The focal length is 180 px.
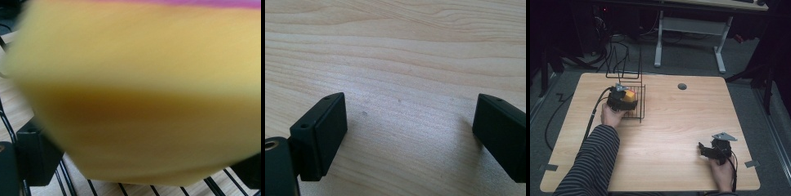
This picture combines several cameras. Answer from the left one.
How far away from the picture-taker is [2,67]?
0.706 feet

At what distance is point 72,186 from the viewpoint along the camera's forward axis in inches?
5.74

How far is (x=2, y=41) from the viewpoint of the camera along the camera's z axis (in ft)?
0.466

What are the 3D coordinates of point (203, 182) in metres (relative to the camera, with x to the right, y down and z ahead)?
(0.063, 0.074, 0.157)

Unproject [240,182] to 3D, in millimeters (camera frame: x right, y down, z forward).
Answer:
(95, 74, 158)

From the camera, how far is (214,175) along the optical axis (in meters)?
0.160

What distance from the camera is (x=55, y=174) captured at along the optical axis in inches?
5.96

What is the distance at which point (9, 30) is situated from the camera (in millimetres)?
1208

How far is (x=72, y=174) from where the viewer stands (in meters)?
0.152

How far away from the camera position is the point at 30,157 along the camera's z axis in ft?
0.217

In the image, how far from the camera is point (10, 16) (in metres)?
1.302

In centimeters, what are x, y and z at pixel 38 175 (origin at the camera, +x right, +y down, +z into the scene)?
(-3.7, 3.1, 6.9)
